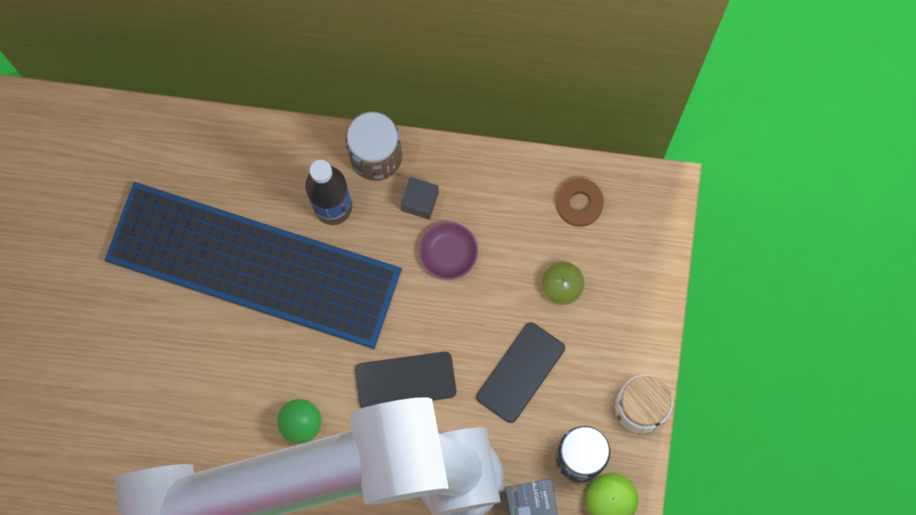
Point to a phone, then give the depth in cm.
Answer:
(520,372), 273.2 cm

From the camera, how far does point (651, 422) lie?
8.606 feet

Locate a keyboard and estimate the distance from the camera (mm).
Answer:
(253, 265), 2759 mm

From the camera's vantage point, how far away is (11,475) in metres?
2.717

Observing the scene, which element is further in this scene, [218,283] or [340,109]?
[340,109]

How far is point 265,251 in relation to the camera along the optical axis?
276.3 centimetres

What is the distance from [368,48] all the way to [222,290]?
72.0 cm

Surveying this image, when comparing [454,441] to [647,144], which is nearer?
[454,441]

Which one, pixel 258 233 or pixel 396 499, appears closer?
pixel 396 499

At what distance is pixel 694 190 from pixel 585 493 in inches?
19.46

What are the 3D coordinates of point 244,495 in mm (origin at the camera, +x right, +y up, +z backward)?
(-254, -282, -2158)

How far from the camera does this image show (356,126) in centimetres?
269.1

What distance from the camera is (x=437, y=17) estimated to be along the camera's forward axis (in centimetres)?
307.2

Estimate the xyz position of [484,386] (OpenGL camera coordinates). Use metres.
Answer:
(0.040, -0.194, -2.729)

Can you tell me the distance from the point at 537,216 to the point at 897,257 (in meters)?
1.230

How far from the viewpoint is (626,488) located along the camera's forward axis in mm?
2640

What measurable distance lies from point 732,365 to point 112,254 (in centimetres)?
144.5

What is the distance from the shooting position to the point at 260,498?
7.060 ft

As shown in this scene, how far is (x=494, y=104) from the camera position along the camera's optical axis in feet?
11.643
